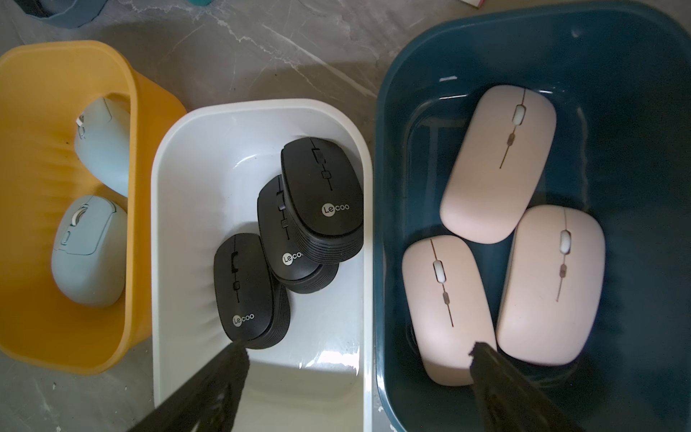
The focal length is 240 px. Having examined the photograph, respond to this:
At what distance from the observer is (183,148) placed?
0.607 feet

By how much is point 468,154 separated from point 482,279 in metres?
0.094

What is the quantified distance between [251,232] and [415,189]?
158 millimetres

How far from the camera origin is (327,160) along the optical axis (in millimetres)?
188

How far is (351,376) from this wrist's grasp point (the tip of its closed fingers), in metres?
0.149

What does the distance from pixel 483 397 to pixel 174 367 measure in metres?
0.217

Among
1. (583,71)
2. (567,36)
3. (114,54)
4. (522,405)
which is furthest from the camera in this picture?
(114,54)

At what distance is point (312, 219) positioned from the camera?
0.545 feet

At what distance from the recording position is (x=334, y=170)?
18.5 cm

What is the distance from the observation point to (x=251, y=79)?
234 millimetres

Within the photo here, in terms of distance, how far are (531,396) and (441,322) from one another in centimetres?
11.8

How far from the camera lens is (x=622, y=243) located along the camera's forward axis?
15.8 centimetres

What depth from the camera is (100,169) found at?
0.224 m

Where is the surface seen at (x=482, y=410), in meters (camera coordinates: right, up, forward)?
(0.049, -0.066, 0.089)

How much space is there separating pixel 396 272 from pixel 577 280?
0.399 ft

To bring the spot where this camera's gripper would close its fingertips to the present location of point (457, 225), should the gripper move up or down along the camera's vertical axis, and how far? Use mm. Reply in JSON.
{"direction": "up", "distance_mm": 44}

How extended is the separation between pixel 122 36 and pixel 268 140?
0.705 feet

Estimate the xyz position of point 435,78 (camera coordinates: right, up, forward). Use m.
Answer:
(0.063, 0.094, 0.178)

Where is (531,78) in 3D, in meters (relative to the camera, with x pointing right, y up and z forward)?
(0.133, 0.094, 0.177)

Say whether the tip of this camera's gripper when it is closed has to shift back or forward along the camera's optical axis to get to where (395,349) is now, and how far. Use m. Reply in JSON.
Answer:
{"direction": "forward", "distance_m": 0.090}

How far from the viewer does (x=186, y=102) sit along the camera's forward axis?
246 mm

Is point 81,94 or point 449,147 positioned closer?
point 449,147

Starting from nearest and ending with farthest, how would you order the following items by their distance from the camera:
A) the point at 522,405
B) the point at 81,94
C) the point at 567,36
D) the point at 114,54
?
the point at 522,405
the point at 567,36
the point at 114,54
the point at 81,94

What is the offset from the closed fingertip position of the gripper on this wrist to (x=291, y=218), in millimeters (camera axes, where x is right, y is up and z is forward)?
(-41, 49, 76)

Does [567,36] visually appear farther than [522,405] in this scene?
Yes

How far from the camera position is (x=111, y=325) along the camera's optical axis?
0.245 m
